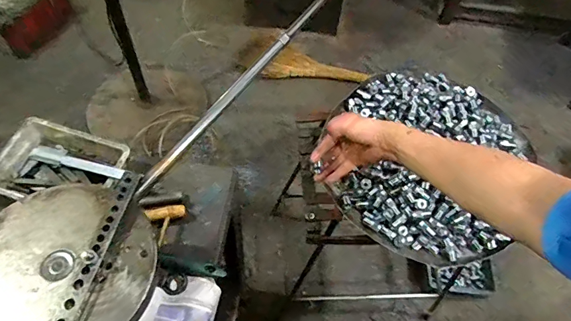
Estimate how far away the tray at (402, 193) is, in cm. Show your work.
Endpoints: (326, 119), (512, 121)
True size ≈ 33.3 cm
Size in pixels = sqrt((512 - 326)^2 + (121 - 119)^2) = 186 px
Focal length ≈ 400 px
Distance from the camera = focal length * true size / size in pixels = 400 * 33.3 / 186 = 71.6 cm
